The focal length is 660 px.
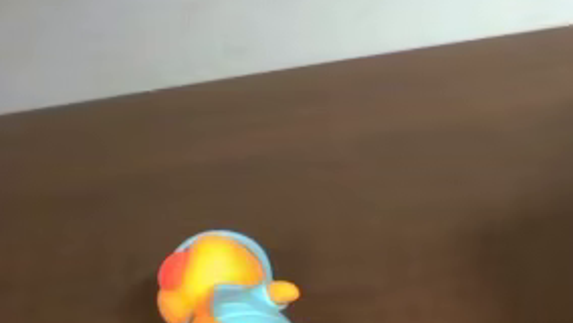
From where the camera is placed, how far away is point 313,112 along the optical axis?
1.788ft

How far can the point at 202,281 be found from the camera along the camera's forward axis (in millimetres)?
318

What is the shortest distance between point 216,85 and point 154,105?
0.193 feet

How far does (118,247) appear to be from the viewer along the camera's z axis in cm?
42.9

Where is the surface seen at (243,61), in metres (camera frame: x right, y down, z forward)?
(-0.038, -0.093, 0.634)

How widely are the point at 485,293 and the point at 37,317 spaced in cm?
24.9

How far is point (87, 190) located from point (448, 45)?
34.6 cm

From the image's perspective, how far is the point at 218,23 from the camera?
61.6 centimetres

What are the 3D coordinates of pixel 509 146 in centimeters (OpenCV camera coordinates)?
(15.7, -1.1, 44.6)

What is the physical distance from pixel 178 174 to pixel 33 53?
22.3 centimetres

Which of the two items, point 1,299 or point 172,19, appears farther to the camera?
point 172,19

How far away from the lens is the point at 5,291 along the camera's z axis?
412 mm

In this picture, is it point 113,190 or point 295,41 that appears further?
point 295,41

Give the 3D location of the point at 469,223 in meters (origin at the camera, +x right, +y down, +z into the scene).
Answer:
(0.110, 0.037, 0.383)

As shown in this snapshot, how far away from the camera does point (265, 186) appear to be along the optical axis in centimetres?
45.9

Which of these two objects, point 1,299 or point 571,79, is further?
point 571,79

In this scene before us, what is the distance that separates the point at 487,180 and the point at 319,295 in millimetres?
143

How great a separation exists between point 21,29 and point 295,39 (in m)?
0.239

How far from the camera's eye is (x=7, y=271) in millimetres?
430

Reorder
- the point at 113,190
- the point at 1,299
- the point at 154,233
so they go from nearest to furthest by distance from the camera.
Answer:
1. the point at 1,299
2. the point at 154,233
3. the point at 113,190

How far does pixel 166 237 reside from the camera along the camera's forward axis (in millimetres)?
430

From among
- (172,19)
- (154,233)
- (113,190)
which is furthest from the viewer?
(172,19)

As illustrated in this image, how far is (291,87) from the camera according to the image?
1.945ft
